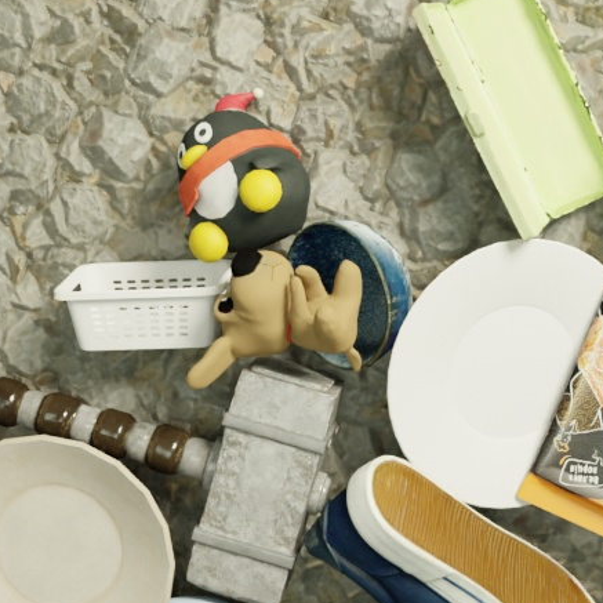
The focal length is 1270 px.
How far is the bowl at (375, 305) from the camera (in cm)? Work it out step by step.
Opposite edges: (304, 227), (390, 349)
Physical size ≈ 11.3 cm
Size in pixels = sqrt((390 - 304)^2 + (349 - 227)^2) = 149 px
Distance from the camera = focal length * physical size / size in pixels = 1270 * 11.3 / 149 = 96.3 cm
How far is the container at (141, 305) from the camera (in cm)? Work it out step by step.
Opposite edges: (53, 295), (223, 289)
Physical size ≈ 13.1 cm
Size in pixels = sqrt((223 - 53)^2 + (295 - 289)^2) = 170 px
Distance from the camera = focal length * physical size / size in pixels = 1270 * 13.1 / 170 = 97.9 cm
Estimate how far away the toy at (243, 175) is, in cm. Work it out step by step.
Opposite edges: (241, 92), (241, 252)
Physical size ≈ 12.0 cm
Size in pixels = 252 - 92 = 160 px
Distance from the camera = focal length * physical size / size in pixels = 1270 * 12.0 / 160 = 95.2 cm
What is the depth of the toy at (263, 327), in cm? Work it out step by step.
Opposite edges: (192, 366), (362, 365)
Physical size ≈ 12.3 cm
Size in pixels = sqrt((362 - 192)^2 + (366 - 365)^2) = 170 px
Distance from the camera = focal length * physical size / size in pixels = 1270 * 12.3 / 170 = 91.9 cm
